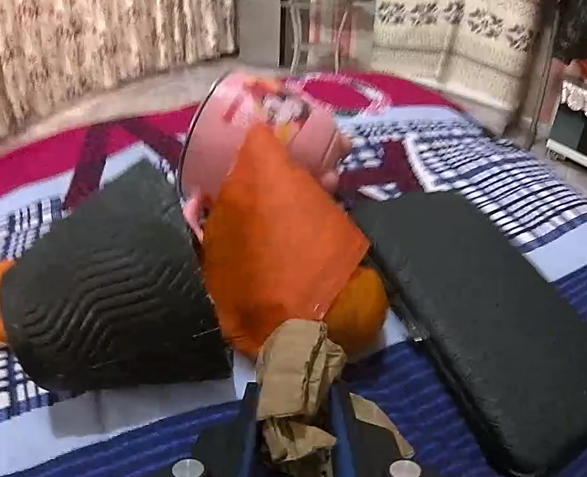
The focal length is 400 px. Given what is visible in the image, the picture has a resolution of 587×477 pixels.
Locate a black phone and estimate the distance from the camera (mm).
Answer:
[491,325], 150 mm

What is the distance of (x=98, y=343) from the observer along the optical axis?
0.116 m

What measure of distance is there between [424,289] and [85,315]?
133mm

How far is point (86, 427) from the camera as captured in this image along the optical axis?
0.415 ft

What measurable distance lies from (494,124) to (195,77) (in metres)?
1.715

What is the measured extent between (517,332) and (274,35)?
262.6 centimetres

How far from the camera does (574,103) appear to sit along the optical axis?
4.756 ft

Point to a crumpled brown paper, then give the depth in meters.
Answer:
(295, 377), 0.096 meters

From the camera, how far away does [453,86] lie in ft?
5.694

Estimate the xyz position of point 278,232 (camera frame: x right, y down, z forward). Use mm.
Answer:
(-5, -2, 145)

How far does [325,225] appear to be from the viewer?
146 mm

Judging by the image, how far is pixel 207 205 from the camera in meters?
0.195

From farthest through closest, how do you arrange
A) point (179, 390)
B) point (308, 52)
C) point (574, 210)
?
point (308, 52)
point (574, 210)
point (179, 390)

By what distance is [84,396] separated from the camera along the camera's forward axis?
13.6cm

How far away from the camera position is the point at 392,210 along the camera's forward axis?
207 mm

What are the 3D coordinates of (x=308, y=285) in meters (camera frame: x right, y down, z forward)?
(0.005, 0.016, 0.135)

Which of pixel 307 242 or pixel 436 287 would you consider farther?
pixel 436 287

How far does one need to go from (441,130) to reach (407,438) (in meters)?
0.257

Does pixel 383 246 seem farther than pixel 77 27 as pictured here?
No
